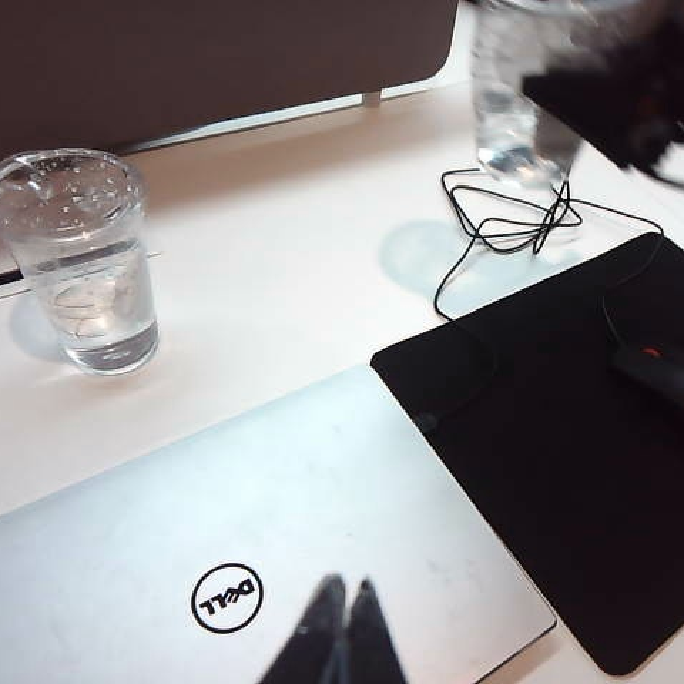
Q: remaining TCP advance to the laptop lid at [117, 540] (inches)? Format: JSON
A: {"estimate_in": 8.7}
Q: Say whether the laptop lid is left of the gripper. Format: JSON
A: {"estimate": true}
Q: does the gripper's pointing line pass within 1.5 inches of the cup
Format: JSON
A: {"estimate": false}
